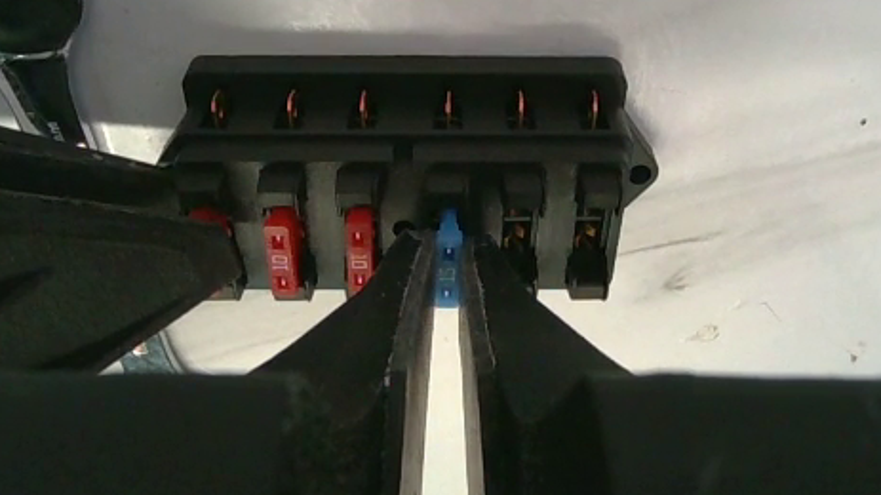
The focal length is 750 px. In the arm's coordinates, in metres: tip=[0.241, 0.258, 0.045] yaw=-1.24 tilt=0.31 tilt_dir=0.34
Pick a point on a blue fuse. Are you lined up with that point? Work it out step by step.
Blue fuse: pixel (448, 227)
Going straight down, the gripper lands at: (432, 249)
Offset right in the image ≈ 0.004 m
Offset up in the image ≈ 0.004 m
Image right, in the arm's axes = (cos(yaw), sin(yaw)) = (cos(-1.24), sin(-1.24)) = (0.325, -0.946)
Image up, in the arm's axes = (-sin(yaw), cos(yaw)) = (0.946, 0.325)
Move = offset right × image right + offset up × image up = 0.004 × (0.325, -0.946) + 0.004 × (0.946, 0.325) = (0.005, -0.002) m
Goal = tip + move = (0.241, 0.258) + (0.005, -0.002) = (0.246, 0.256) m
Length of the move = √(0.005² + (-0.002)²) = 0.005 m
Lined up (within 0.02 m)? 0.005 < 0.02, so yes
